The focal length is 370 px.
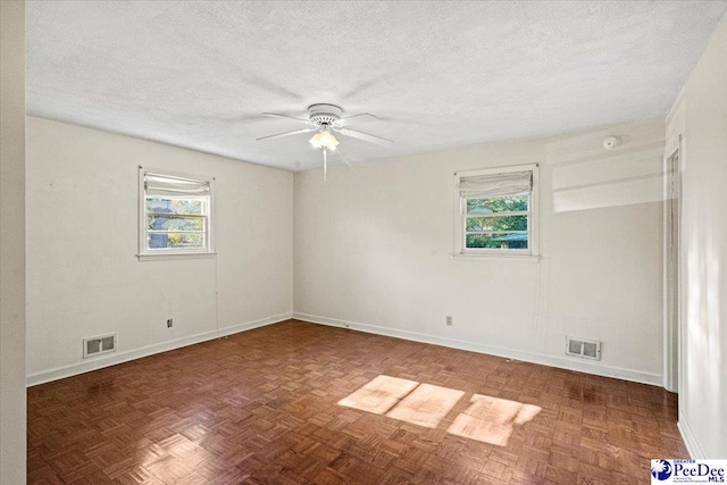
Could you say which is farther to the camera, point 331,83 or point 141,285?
point 141,285

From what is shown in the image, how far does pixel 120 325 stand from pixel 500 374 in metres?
4.03

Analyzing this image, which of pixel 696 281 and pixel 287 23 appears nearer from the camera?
pixel 287 23

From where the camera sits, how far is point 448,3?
5.60 feet

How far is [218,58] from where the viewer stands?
7.29ft

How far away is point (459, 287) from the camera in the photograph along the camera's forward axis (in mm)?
4484

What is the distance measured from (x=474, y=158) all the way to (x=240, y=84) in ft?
9.30

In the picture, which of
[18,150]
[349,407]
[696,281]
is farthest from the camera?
[349,407]

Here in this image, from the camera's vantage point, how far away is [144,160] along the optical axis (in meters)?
4.16

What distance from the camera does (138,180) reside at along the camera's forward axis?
411 centimetres

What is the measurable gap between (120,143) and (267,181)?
2.04 m

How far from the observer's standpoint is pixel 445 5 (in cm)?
171

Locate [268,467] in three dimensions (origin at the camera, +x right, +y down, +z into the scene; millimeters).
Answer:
(-557, 1321, 2150)

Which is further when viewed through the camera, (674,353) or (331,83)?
(674,353)

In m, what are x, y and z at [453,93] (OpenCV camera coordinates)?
(0.68, -1.13, 2.77)

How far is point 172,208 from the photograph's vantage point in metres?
4.50

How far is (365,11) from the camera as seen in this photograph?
1.77m

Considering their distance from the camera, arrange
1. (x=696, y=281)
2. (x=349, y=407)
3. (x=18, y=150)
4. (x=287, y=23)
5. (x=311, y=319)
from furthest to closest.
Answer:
(x=311, y=319) → (x=349, y=407) → (x=696, y=281) → (x=287, y=23) → (x=18, y=150)

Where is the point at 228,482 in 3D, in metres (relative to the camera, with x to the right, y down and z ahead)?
(-0.74, 1.32, 2.02)

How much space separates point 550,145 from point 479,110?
4.09 ft

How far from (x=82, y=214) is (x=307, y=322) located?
10.8 feet

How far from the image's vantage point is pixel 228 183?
5.07 m

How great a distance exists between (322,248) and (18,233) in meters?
4.47
